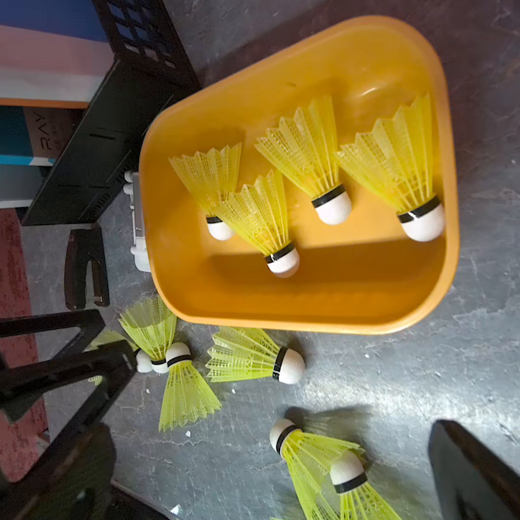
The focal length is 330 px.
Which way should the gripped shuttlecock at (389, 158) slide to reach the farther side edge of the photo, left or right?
left

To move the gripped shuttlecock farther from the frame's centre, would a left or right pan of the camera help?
left

